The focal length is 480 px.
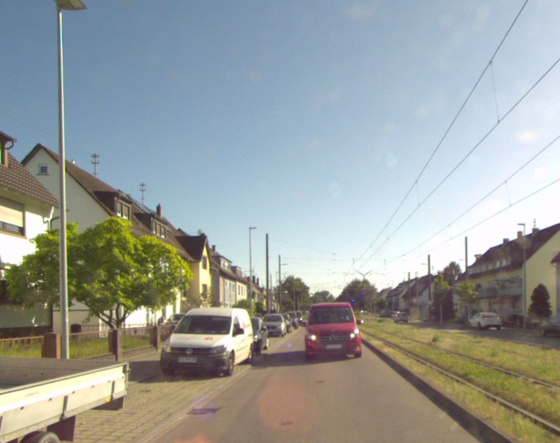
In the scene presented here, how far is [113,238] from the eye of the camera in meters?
18.3

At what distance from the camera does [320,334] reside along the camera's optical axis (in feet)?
50.3

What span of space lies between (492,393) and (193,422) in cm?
555

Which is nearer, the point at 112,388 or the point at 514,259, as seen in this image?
the point at 112,388

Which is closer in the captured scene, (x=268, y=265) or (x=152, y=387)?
(x=152, y=387)

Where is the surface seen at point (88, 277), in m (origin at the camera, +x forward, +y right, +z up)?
(17.97, -6.74, -2.13)

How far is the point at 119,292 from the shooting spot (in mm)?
17733

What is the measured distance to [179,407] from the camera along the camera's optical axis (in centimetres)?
865

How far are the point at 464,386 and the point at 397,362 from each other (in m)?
4.07

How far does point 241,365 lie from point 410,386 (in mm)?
5382

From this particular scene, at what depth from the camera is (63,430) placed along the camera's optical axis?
14.8ft

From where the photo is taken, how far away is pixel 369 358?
16.1 metres

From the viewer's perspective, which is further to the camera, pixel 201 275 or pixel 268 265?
pixel 268 265

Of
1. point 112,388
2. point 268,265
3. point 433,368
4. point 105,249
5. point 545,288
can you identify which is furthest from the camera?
point 268,265

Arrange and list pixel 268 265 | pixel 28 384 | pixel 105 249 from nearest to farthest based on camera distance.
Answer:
1. pixel 28 384
2. pixel 105 249
3. pixel 268 265

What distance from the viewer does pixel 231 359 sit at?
11973mm

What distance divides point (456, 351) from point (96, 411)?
1482cm

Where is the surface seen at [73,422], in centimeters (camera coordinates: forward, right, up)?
(465, -201, -197)

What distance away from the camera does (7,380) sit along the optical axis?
6.02 m

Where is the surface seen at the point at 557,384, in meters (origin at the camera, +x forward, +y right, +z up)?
(9.08, 5.83, -3.35)

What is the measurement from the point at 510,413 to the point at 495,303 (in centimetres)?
5316

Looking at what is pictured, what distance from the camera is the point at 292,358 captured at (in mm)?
17185

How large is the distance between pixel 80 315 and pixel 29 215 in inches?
291
